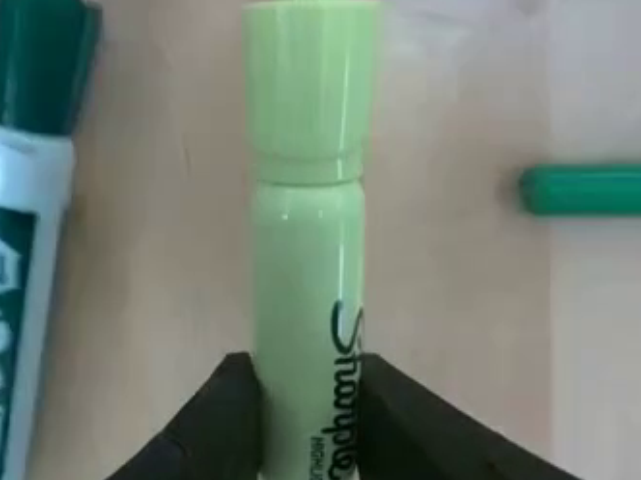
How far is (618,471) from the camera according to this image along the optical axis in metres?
0.147

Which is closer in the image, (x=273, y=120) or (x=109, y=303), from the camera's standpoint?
(x=273, y=120)

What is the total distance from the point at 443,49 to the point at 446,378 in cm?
6.7

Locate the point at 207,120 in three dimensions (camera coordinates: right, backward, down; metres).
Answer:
(-0.022, -0.119, -0.023)

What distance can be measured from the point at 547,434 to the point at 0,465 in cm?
11.6

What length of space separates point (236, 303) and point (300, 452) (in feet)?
0.144

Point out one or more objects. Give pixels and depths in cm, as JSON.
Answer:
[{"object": "light-green marker", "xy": [304, 247], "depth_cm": 8.5}, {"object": "green-capped white pen", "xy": [10, 247], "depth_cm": 10.6}]

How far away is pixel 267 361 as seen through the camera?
3.59 inches

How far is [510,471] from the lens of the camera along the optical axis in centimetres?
6.7

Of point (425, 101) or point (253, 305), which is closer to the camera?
point (253, 305)

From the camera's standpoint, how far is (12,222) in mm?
105

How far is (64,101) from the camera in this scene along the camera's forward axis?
4.11 inches

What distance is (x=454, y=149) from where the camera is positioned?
0.412 ft

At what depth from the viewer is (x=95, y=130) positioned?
0.386 feet

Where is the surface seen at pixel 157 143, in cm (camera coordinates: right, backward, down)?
(-3.2, -12.0, -1.9)

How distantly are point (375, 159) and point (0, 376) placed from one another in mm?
83

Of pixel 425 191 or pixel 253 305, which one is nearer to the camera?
pixel 253 305

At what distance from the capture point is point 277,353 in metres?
0.090
